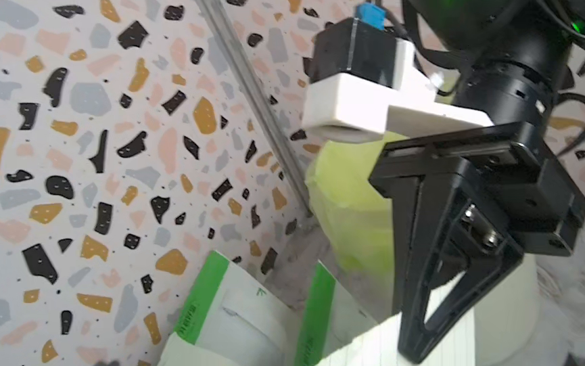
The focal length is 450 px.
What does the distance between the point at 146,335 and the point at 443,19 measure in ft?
2.29

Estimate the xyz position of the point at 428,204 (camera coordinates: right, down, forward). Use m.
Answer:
(0.068, 0.010, 0.221)

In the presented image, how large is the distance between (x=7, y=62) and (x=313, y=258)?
1.990ft

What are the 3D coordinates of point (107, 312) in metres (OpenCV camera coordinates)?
(-0.266, 0.173, 0.734)

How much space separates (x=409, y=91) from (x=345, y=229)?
0.32m

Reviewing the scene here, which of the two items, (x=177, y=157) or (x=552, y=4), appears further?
(x=177, y=157)

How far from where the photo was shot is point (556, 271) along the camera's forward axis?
0.68m

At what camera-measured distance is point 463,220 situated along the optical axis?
0.736ft

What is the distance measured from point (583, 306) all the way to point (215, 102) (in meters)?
0.69

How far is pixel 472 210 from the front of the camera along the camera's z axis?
0.22 meters

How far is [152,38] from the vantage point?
2.578ft

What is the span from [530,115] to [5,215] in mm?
632

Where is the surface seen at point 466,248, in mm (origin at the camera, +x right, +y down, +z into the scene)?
(93, 32, 237)

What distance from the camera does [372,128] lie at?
19.7 cm

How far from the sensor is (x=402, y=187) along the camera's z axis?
242 millimetres

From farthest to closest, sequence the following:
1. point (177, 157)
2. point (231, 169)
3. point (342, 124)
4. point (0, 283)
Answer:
point (231, 169)
point (177, 157)
point (0, 283)
point (342, 124)

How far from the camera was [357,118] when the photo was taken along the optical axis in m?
0.19

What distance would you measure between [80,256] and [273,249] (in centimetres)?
41.3

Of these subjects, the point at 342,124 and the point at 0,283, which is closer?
the point at 342,124

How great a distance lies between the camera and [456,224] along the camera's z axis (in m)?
0.22

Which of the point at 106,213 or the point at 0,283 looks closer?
the point at 0,283

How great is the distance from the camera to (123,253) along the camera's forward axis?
2.474 ft

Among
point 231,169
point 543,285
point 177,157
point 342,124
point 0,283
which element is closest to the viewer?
point 342,124
